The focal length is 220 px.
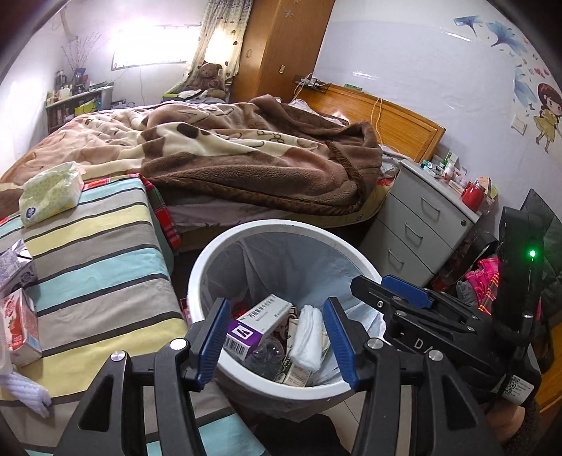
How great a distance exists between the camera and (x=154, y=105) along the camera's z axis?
113.7 cm

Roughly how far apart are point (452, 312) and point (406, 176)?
78.1 centimetres

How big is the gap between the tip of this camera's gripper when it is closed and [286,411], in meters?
0.127

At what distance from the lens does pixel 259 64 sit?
56.09 inches

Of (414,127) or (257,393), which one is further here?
(414,127)

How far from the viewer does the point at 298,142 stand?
813 mm

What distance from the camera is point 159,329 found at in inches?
6.50

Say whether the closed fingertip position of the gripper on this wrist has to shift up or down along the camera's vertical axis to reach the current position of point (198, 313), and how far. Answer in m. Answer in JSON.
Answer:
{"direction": "down", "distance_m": 0.027}

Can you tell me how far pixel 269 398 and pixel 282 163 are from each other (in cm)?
63.0

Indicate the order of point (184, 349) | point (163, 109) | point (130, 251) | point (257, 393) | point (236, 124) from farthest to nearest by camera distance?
1. point (236, 124)
2. point (163, 109)
3. point (130, 251)
4. point (257, 393)
5. point (184, 349)

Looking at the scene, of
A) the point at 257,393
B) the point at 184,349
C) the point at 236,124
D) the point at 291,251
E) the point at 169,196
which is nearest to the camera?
the point at 184,349

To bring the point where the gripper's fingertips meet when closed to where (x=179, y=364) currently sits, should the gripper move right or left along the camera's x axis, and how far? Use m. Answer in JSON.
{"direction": "left", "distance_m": 0.036}

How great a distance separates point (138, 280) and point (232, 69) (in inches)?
102.18

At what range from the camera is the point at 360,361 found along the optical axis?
0.224 ft

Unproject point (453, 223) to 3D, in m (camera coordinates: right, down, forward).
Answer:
(0.648, -0.082, 0.602)

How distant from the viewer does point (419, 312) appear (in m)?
0.108

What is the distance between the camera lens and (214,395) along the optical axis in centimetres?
13.8

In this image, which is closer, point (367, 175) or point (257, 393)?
point (257, 393)

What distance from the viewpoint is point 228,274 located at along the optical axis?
29.8cm

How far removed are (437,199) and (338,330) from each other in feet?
2.704

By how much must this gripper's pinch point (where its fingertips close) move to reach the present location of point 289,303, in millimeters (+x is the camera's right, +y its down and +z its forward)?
(15, 46, 165)

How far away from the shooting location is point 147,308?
176 millimetres

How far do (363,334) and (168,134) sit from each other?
27.67 inches

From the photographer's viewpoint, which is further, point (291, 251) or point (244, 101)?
point (244, 101)

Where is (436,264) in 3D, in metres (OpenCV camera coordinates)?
(0.632, 0.073, 0.694)

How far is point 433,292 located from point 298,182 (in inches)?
19.03

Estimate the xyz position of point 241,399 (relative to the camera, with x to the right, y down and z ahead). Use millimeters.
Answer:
(-37, 151, 171)
